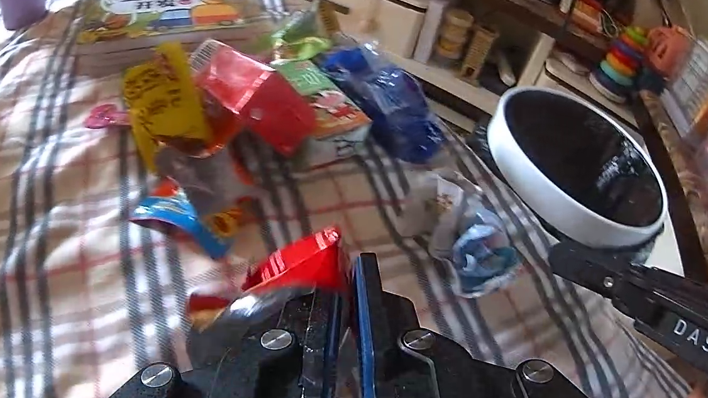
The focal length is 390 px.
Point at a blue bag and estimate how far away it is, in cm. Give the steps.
Position in the image: (393, 105)
Opposite edges: (347, 46), (432, 158)
Apparent size = sqrt((432 - 347)**2 + (158 - 46)**2) = 141 px
Real size ~ 10.1 cm
Distance = focal length * real size / apparent size = 390 * 10.1 / 141 = 27.9 cm
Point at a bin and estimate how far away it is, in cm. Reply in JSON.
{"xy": [513, 143], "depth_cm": 28.9}
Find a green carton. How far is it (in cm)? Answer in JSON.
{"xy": [327, 105], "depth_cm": 25.5}
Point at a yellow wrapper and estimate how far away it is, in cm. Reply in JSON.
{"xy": [164, 105], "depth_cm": 19.1}
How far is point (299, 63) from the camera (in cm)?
28.8
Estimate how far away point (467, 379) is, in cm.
6.4
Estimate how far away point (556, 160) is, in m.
0.41
